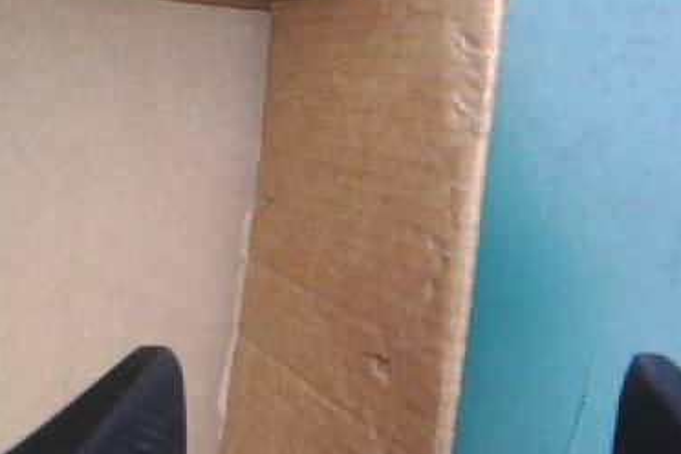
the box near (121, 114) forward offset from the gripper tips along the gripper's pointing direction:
16.7 cm
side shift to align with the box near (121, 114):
8.5 cm to the left
